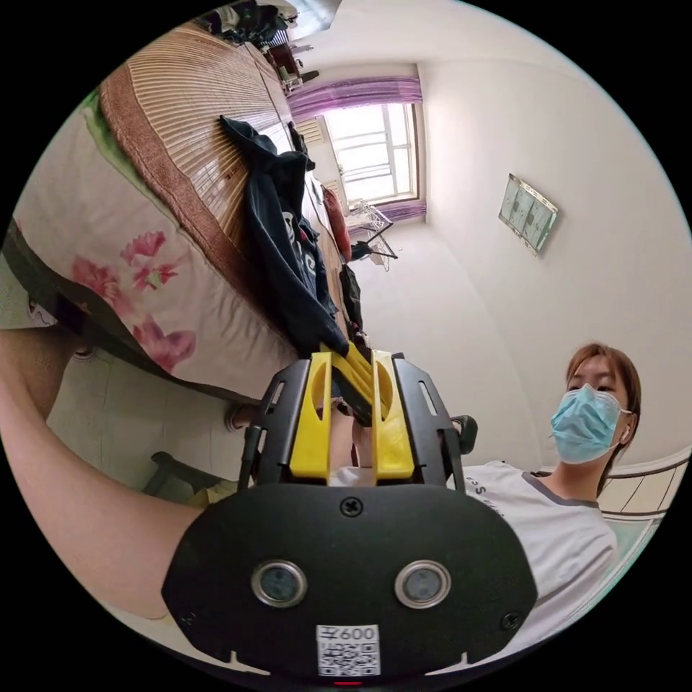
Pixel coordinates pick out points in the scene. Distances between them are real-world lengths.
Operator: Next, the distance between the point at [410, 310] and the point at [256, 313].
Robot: around 4.23 m
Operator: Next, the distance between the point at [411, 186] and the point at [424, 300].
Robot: around 3.39 m
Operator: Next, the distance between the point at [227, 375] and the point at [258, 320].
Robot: around 0.13 m
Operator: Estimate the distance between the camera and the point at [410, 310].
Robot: around 4.21 m
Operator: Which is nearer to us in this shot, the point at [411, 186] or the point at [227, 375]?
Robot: the point at [227, 375]
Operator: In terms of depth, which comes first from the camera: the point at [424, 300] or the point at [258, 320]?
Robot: the point at [258, 320]
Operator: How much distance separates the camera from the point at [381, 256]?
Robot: around 4.04 m
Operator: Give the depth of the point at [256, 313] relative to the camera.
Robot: around 0.35 m
